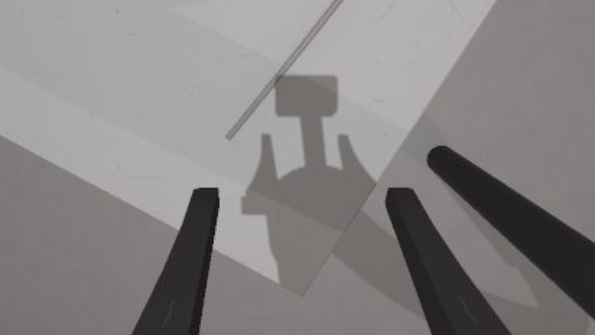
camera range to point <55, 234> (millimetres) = 1360
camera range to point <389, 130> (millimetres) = 337
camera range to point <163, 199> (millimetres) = 361
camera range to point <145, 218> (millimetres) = 1334
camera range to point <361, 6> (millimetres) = 307
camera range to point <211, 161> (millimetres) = 349
